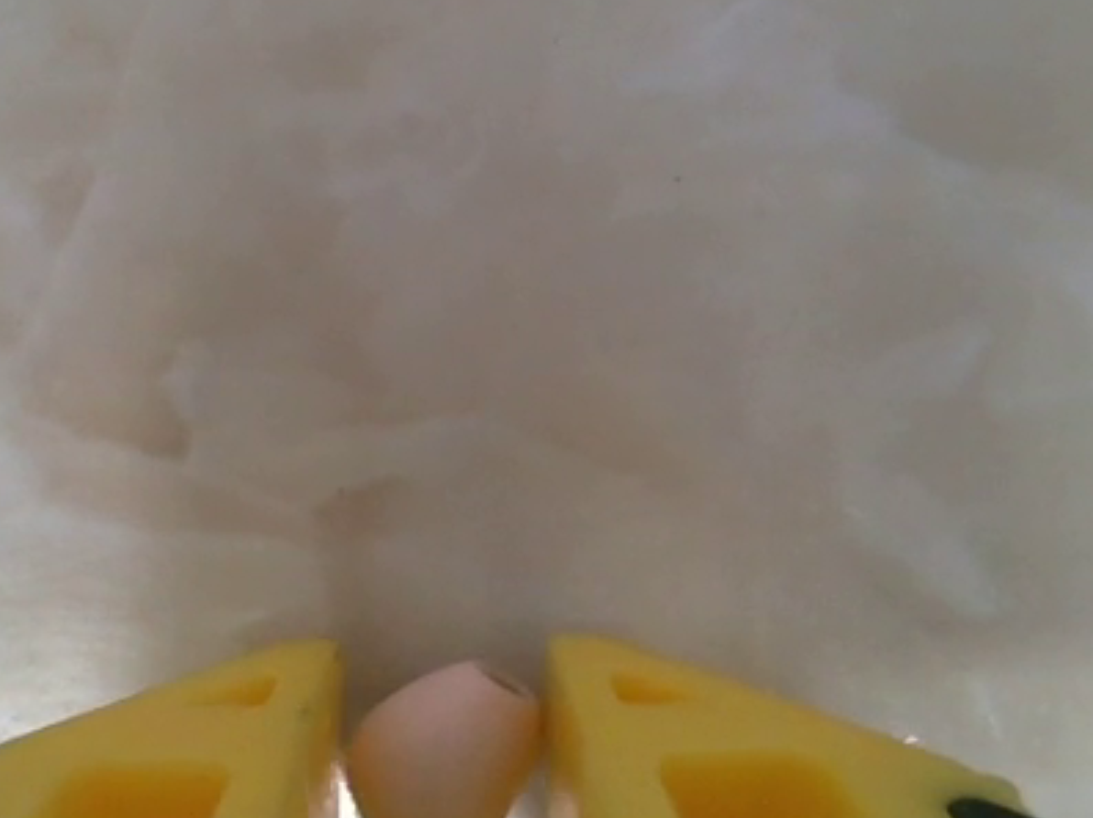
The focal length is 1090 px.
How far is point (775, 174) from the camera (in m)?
0.086
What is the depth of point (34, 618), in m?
0.092
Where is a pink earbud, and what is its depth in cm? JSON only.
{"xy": [447, 761], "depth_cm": 8.7}
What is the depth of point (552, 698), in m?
0.084
